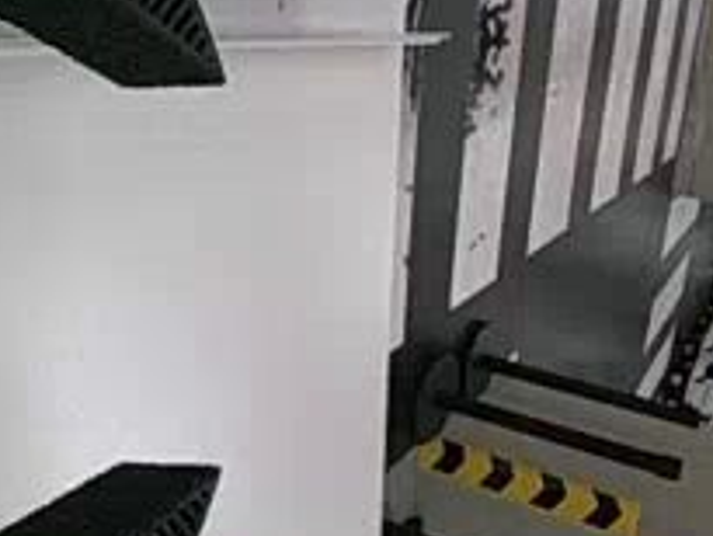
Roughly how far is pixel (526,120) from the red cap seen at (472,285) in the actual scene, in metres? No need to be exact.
can't see any red cap
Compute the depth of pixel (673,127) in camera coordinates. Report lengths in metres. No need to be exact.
roughly 5.6 metres
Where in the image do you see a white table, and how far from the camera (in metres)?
(133,245), 0.4 metres
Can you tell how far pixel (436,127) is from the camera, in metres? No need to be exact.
roughly 2.3 metres
